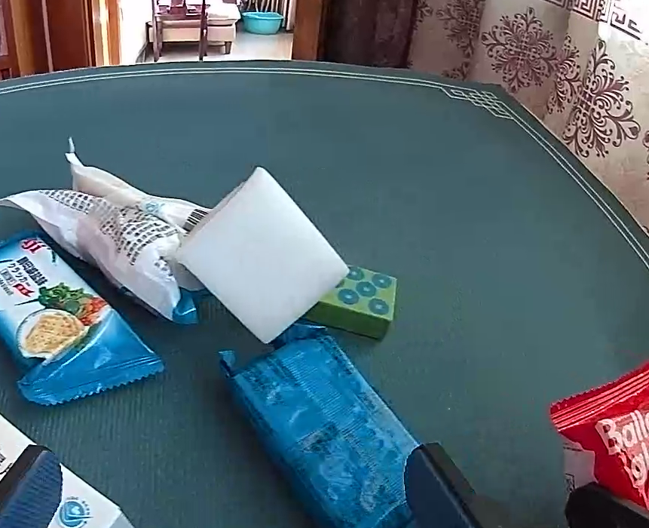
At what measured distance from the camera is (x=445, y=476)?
0.306 ft

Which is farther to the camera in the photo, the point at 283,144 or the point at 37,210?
the point at 283,144

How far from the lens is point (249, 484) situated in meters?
0.150

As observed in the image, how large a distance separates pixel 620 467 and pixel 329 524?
95 mm

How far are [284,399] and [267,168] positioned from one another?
18.7 centimetres

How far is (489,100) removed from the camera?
0.508 m

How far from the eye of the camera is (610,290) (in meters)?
0.284

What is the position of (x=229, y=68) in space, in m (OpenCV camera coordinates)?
(-0.089, -0.202, 0.440)

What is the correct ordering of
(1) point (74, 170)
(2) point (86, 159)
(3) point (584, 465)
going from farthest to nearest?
(2) point (86, 159), (1) point (74, 170), (3) point (584, 465)

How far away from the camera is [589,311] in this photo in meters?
0.262

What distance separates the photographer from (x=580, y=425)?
0.403 feet

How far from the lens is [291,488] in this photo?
152 mm

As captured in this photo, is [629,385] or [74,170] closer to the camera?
[629,385]

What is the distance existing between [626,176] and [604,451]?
0.440 m

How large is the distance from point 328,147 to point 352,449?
0.800 ft

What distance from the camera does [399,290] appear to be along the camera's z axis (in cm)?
24.0

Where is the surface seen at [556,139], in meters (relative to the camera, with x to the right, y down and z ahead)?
(0.268, -0.144, 0.470)

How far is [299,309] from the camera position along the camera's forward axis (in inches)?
6.73

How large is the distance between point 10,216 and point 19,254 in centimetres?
6.8

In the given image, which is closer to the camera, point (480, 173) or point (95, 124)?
point (95, 124)

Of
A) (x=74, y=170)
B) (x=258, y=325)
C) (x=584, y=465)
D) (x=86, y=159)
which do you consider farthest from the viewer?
(x=86, y=159)

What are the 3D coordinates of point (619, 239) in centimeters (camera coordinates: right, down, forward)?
(25.4, -2.8, 34.1)

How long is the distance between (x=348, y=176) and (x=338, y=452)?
8.24 inches
